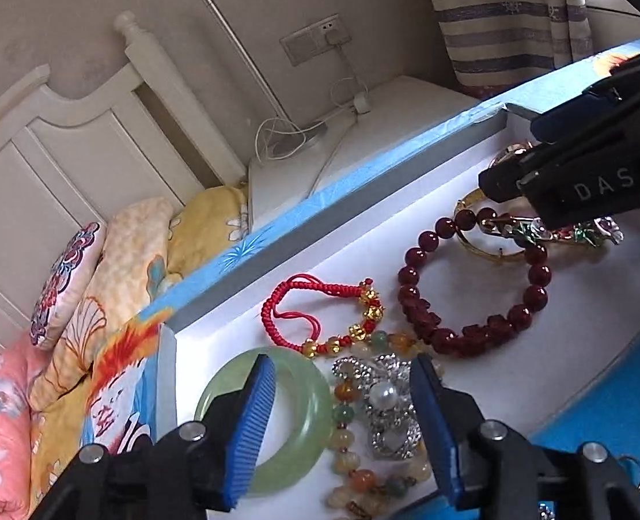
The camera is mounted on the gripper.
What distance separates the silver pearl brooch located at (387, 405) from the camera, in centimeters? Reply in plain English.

Seen from the camera, the silver pearl brooch located at (387, 405) lies at a depth of 12.8 cm.

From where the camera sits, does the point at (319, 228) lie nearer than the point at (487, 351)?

No

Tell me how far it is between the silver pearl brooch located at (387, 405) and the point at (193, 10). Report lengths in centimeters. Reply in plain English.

From the silver pearl brooch located at (387, 405) to the point at (193, 10) it is 96.1 cm.

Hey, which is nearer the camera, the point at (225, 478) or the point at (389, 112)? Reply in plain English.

Of the point at (389, 112) and the point at (225, 478), the one nearer the lens is the point at (225, 478).

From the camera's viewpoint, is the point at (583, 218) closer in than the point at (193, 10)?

Yes

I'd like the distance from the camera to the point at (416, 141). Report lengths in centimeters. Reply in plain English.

The camera's distance to the point at (416, 141) comes out to 28.7 cm.

